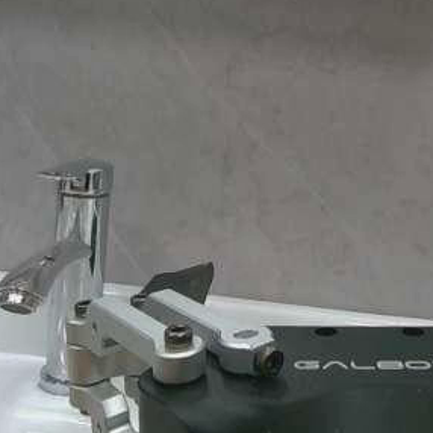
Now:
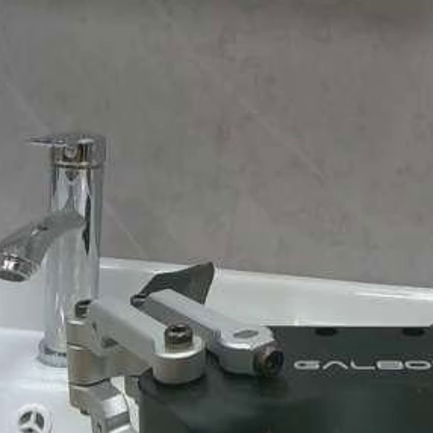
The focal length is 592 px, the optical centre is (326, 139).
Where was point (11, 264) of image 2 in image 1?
[18, 297]
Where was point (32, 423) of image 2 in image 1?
out of view
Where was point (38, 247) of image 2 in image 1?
[45, 279]
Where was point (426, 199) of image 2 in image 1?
[429, 230]
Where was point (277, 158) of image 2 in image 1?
[282, 187]
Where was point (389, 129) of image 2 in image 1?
[394, 160]
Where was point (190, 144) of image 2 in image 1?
[195, 171]
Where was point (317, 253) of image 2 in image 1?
[319, 282]
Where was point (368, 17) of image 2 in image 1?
[375, 49]
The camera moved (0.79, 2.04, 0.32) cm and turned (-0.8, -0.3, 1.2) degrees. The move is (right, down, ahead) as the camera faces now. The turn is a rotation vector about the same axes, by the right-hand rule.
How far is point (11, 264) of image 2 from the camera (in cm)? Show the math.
Match in image 1: (18, 297)
Lens distortion: small
Corrected for the turn = (18, 297) rotated by (0.8, 0.3, -1.2) degrees = (26, 294)
Shift in y = 294 − 264 = 30 px
Pixels from centre = 294 − 139 = 155 px
Depth = (focal length × move down − pixels from centre × move ahead) / shift = (592 × 2.04 − 155 × 0.32) / 30 = (1207.68 − 49.6) / 30 = 1158.08 / 30 = 38.6 cm
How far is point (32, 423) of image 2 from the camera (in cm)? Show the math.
Match in image 1: out of view, so can't triangulate
Depth ≈ 44.3 cm
